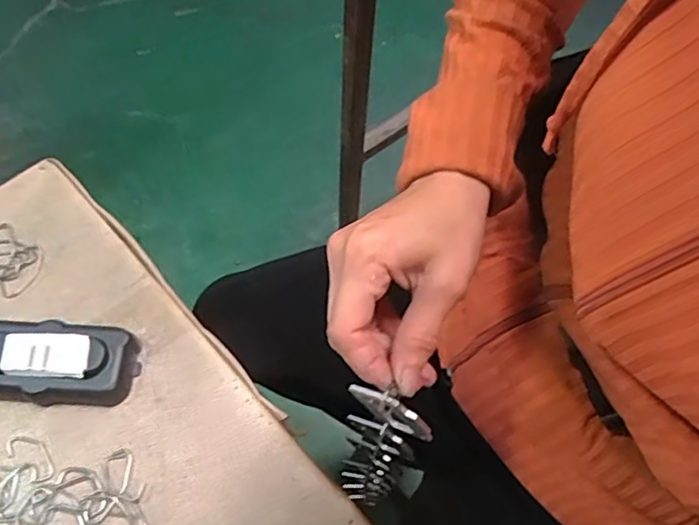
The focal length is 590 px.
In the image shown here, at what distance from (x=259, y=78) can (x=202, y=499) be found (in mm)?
1450

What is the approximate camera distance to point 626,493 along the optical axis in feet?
1.069

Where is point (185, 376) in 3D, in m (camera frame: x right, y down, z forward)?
(-0.109, 0.076, 0.386)

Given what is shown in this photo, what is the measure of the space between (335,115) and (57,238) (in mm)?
1213

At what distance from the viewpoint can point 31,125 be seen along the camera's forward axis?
4.611 feet

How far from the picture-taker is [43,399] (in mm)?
366

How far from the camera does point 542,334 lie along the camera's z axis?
1.149 ft

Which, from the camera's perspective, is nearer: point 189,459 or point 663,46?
point 663,46

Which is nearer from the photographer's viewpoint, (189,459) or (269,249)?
(189,459)

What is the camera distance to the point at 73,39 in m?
1.582

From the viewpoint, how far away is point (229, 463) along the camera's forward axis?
36.0 centimetres

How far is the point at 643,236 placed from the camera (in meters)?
0.222

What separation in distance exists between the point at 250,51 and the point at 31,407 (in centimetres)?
150.8

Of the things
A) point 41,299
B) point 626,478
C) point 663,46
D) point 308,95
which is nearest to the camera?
point 663,46

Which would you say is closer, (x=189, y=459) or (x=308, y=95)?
(x=189, y=459)

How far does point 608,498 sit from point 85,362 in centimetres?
32.0

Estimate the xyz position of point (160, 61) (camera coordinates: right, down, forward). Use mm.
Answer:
(-508, -536, 1629)

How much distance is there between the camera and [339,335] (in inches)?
10.79

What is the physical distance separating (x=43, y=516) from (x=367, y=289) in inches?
9.67

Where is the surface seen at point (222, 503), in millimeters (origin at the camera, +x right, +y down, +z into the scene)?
(-77, 147, 349)

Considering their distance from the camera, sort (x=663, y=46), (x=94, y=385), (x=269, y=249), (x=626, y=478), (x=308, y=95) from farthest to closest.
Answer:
(x=308, y=95) → (x=269, y=249) → (x=94, y=385) → (x=626, y=478) → (x=663, y=46)

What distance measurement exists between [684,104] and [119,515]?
353 mm

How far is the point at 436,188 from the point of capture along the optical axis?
0.301 m
